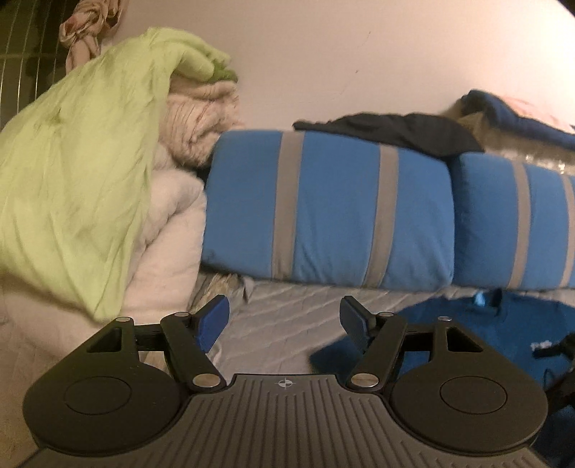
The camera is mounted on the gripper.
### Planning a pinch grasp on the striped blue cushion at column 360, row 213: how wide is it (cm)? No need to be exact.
30 cm

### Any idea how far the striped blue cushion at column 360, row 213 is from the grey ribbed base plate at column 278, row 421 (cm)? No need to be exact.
approx 47 cm

